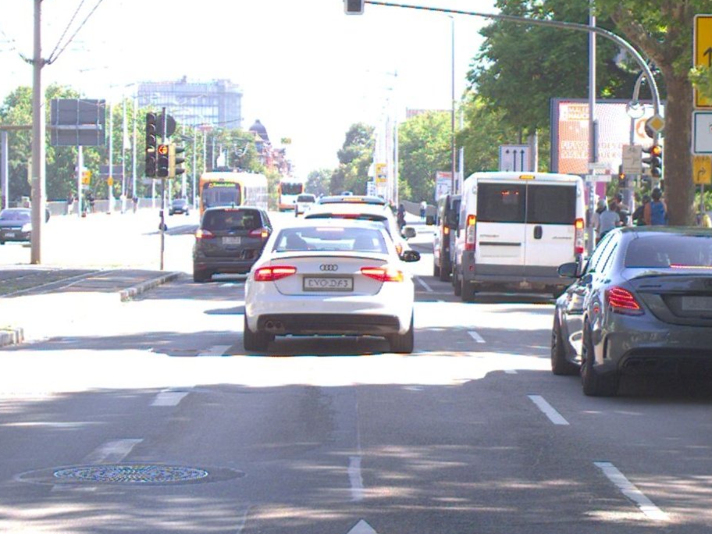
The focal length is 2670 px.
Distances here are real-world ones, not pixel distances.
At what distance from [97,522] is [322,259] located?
14505mm

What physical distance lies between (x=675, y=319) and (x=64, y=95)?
1980 inches

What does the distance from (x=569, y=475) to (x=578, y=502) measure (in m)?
1.35

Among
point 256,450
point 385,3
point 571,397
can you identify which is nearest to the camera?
point 256,450

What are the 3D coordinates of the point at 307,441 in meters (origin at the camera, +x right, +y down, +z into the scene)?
(-0.31, 1.11, 17.10)

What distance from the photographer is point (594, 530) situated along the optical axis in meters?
12.7

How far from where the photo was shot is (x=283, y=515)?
512 inches

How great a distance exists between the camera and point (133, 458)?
15.7 metres

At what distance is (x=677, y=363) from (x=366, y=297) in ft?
20.9

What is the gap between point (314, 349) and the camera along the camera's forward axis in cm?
2754

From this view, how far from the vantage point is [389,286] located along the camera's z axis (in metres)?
27.3

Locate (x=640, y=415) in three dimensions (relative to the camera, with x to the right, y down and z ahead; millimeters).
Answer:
(2123, 1104, 19980)

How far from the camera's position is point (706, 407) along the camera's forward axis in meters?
20.7

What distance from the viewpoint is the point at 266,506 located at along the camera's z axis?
13.3m

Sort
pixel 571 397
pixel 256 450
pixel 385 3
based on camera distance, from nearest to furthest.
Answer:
1. pixel 256 450
2. pixel 571 397
3. pixel 385 3

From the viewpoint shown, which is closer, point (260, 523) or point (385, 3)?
point (260, 523)

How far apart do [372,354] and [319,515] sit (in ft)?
46.2

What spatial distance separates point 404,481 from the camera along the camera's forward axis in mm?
14628

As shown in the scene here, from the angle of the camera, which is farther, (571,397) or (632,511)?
(571,397)

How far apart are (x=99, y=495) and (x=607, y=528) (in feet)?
8.99

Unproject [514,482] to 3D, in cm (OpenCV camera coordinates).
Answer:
(87, 118, 1473)

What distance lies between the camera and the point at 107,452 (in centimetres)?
1636

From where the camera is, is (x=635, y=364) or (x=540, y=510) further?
(x=635, y=364)
